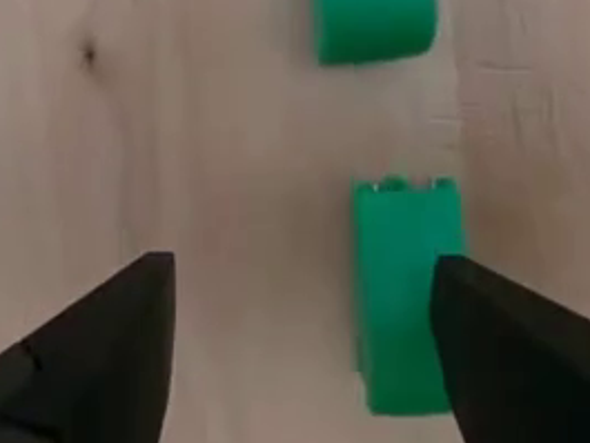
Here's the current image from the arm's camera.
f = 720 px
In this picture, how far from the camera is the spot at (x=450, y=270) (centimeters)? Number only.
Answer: 10.4
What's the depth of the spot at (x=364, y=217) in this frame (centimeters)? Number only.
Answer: 11.9
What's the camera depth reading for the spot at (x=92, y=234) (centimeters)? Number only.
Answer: 12.9
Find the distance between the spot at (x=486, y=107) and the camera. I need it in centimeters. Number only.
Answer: 12.9
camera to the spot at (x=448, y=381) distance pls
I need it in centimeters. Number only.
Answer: 10.4
